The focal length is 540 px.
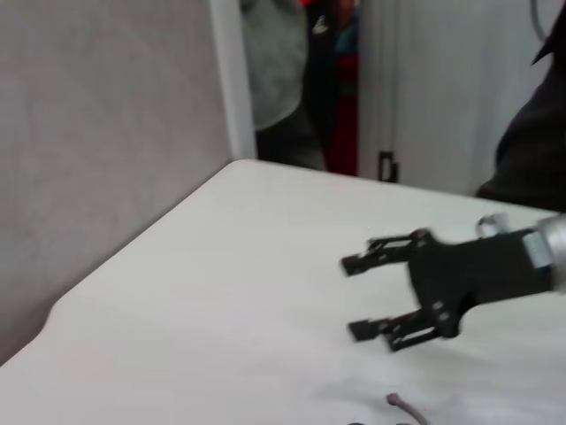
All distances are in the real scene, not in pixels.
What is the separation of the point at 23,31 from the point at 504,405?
49.6 centimetres

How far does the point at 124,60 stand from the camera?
0.574m

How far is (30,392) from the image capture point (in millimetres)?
451

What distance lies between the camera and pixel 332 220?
2.139ft

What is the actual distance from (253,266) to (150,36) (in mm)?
283

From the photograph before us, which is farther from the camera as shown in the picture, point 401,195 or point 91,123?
point 401,195

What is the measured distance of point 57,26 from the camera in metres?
0.491

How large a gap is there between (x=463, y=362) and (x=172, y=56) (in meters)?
0.465

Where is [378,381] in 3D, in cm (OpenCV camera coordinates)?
(8.4, 13.7, 44.5)

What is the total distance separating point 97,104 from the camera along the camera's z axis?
552 mm

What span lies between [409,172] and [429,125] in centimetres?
18.4

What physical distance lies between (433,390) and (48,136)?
0.406 meters

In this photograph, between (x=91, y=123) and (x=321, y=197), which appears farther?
(x=321, y=197)

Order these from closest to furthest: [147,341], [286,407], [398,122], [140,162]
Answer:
[286,407] < [147,341] < [140,162] < [398,122]

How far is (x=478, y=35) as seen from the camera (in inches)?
56.52

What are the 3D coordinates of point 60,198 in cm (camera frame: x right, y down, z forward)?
(-21.2, -1.6, 53.3)

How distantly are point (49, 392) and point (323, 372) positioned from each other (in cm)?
22.8

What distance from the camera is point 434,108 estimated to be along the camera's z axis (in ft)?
5.248

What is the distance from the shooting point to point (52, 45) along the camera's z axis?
0.492 m

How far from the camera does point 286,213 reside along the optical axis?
67.1cm

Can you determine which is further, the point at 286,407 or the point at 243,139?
the point at 243,139

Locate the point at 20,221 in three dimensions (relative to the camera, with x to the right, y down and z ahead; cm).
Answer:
(-23.3, 0.6, 49.6)

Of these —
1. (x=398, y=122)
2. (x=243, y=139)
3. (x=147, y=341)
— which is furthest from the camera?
(x=398, y=122)
